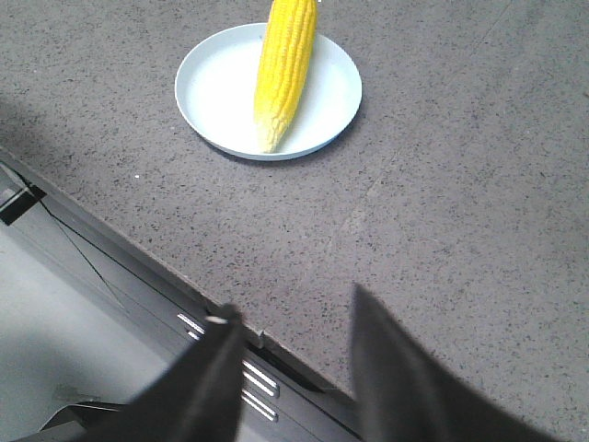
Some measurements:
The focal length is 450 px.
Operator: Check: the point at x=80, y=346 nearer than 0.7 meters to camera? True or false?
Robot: false
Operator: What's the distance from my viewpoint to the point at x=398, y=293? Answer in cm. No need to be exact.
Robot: ~36 centimeters
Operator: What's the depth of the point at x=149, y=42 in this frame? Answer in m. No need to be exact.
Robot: ~0.50 meters
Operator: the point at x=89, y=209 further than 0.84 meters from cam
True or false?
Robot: false
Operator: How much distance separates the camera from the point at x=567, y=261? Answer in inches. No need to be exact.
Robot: ~15 inches
